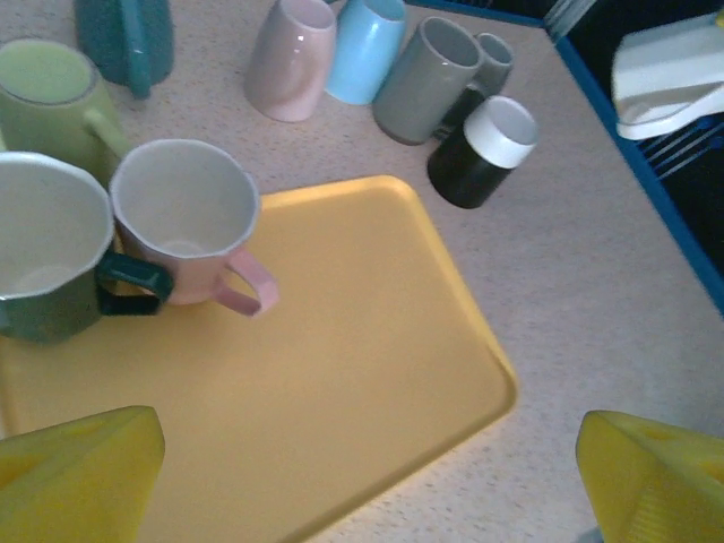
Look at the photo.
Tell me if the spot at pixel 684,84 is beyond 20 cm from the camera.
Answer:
yes
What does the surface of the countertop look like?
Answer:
It is covered in fine speckles.
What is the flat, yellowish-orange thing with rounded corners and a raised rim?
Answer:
A tray
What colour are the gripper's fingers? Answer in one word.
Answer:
Yellow
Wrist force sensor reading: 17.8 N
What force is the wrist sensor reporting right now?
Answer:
17.8 N
